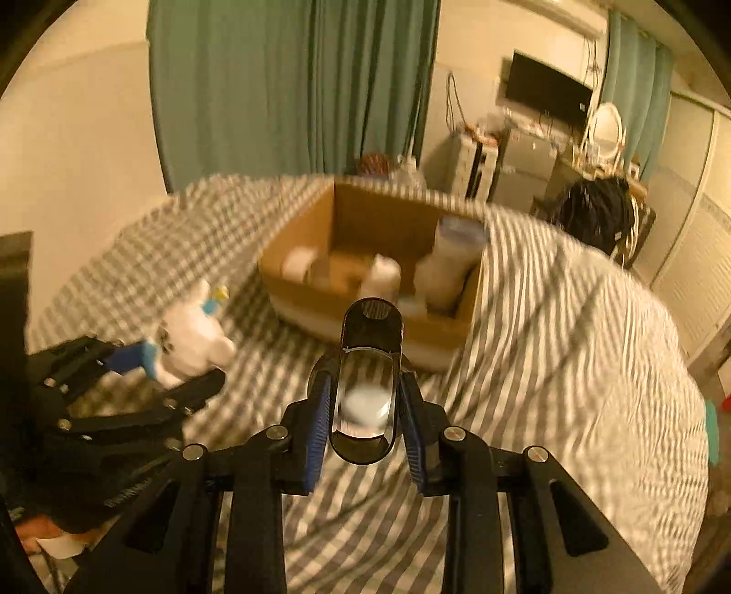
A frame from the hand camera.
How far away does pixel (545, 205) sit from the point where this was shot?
130.7 centimeters
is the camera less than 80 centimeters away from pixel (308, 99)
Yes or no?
No
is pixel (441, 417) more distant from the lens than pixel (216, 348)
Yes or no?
No
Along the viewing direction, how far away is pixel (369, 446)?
11.1 centimeters
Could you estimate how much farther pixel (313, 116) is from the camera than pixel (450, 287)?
149.7 centimeters
